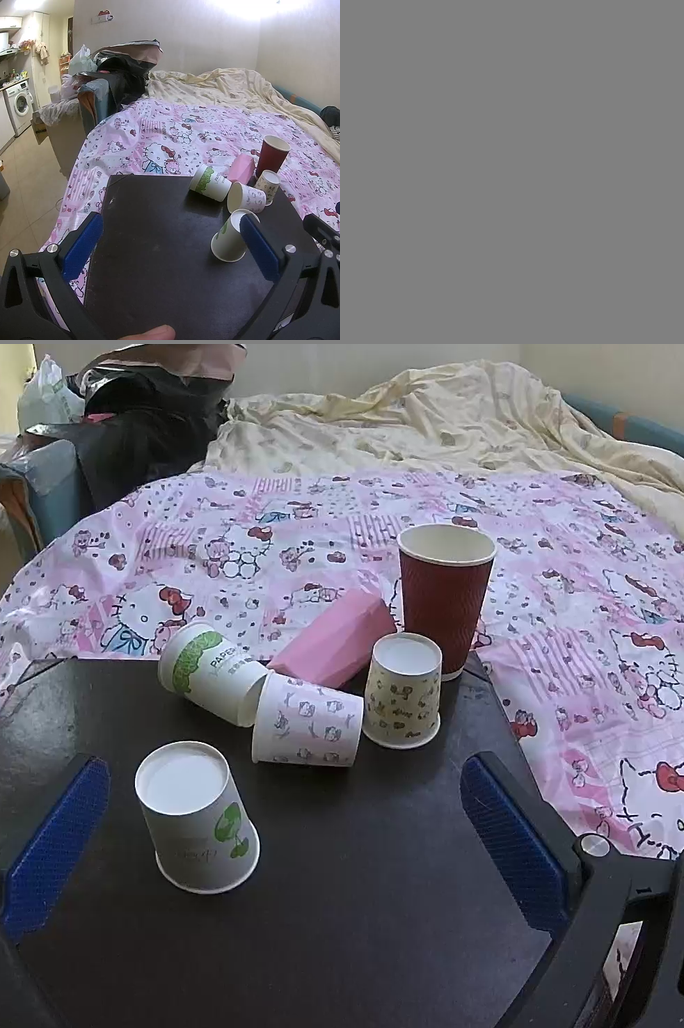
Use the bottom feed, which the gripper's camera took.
As seen in the photo, which lies farther from the camera: the pink Hello Kitty cover near [614, 617] or the green-print cup near [211, 673]?
the pink Hello Kitty cover
How far from the camera would you say the Hello Kitty cup near [308, 720] is? (Unit: centimetres)
~28.4 centimeters
the small patterned cup near [403, 692], width
(Unit: centimetres)
~5.8 centimeters
